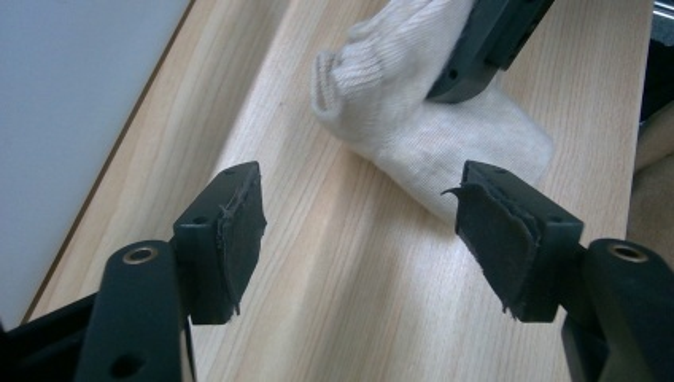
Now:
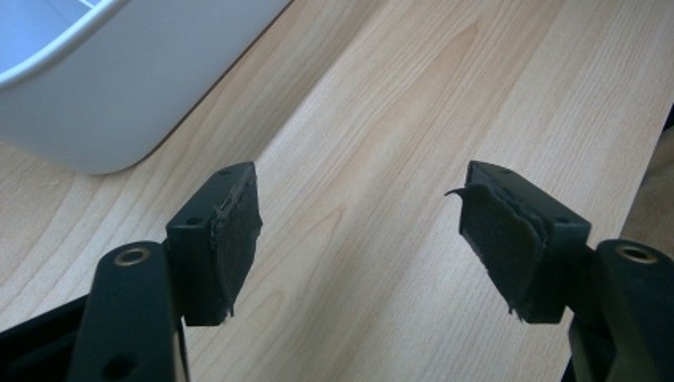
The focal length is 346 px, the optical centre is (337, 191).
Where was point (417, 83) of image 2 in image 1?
[306, 227]
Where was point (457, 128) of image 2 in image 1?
[370, 280]
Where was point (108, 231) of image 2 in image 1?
out of view
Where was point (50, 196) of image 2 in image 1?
out of view
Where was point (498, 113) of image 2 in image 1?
[420, 241]
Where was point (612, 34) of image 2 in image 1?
[542, 78]
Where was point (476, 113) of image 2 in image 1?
[392, 250]
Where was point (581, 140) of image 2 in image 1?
hidden
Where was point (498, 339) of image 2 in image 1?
out of view
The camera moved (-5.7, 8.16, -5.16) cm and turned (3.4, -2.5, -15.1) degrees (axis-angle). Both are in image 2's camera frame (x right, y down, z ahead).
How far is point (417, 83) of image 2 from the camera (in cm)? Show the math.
Match in image 1: (306, 227)
Lens distortion: small
With the camera's turn undone = (306, 227) rotated by (-3.4, 2.5, 15.1) degrees = (310, 240)
Parallax in y = 240 - 83 = 157 px
Pixels from centre = 240 - 191 = 49 px
Depth = (focal length × move down - pixels from centre × move ahead) / parallax = (346 × 8.16 - 49 × (-5.16)) / 157 = (2823.36 - (-252.84)) / 157 = 3076.2 / 157 = 19.6 cm
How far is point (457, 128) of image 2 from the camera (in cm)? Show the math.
Match in image 1: (370, 280)
Lens distortion: small
With the camera's turn undone = (370, 280) rotated by (-3.4, 2.5, 15.1) degrees = (358, 310)
Parallax in y = 310 - 128 = 182 px
Pixels from centre = 310 - 191 = 119 px
Depth = (focal length × move down - pixels from centre × move ahead) / parallax = (346 × 8.16 - 119 × (-5.16)) / 182 = (2823.36 - (-614.04)) / 182 = 3437.4 / 182 = 18.9 cm
